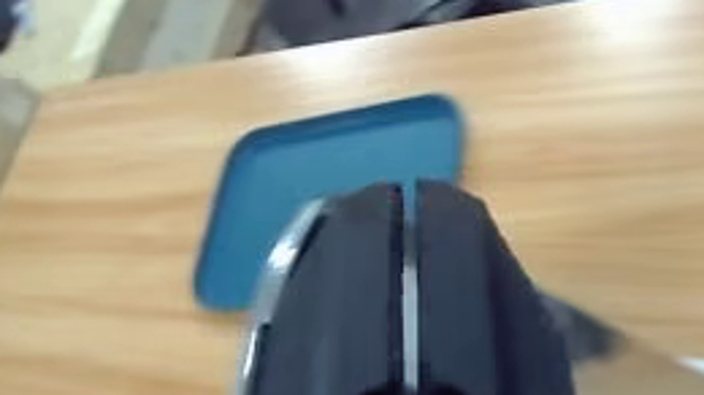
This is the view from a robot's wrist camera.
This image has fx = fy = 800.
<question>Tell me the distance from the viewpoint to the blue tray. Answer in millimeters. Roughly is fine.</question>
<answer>678</answer>
